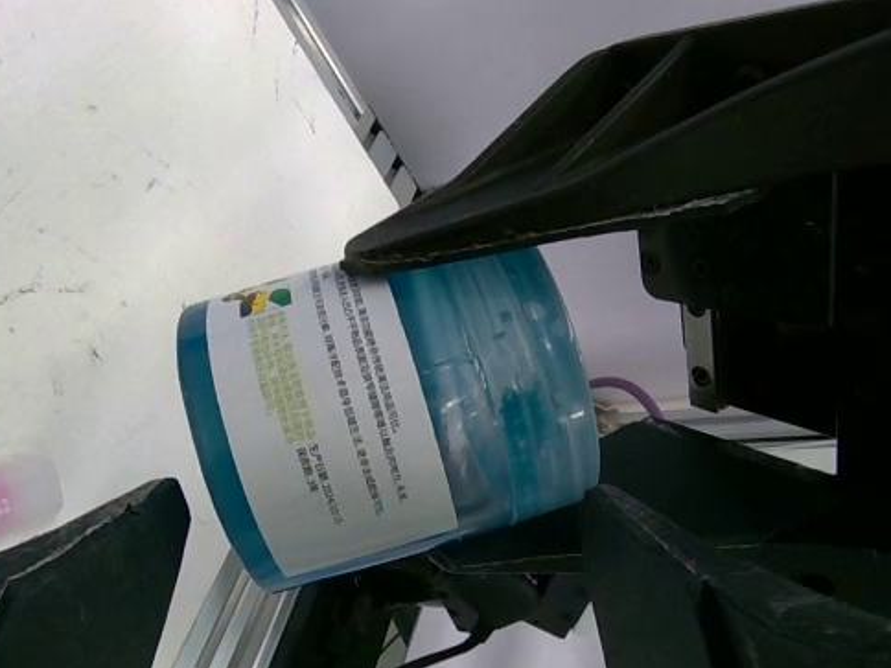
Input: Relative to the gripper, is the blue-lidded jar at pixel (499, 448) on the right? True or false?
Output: True.
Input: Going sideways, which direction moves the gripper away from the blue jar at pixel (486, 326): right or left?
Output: Left.
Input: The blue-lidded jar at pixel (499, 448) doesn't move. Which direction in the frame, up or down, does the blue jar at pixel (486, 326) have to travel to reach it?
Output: Down.
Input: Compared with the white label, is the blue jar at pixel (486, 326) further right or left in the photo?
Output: Right.
